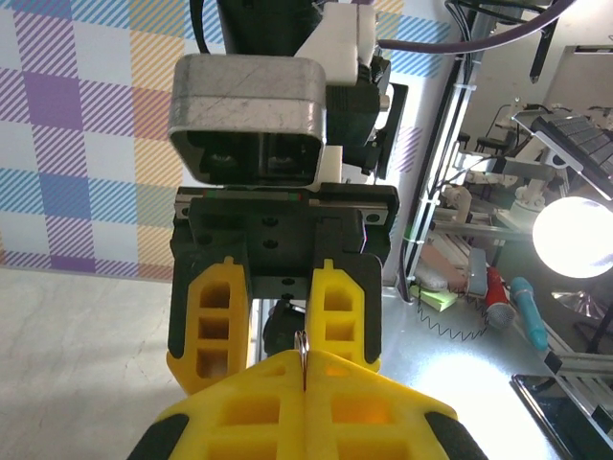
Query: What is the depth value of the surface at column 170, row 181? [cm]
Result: Its depth is about 72.0 centimetres.
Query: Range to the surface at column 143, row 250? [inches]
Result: Maybe 30.6 inches.
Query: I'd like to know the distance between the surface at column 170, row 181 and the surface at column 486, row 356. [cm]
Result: Roughly 66.1 centimetres.
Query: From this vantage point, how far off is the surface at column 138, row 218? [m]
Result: I'd estimate 0.748 metres.
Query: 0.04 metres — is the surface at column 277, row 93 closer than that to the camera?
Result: No
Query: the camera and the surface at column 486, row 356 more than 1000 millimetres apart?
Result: No
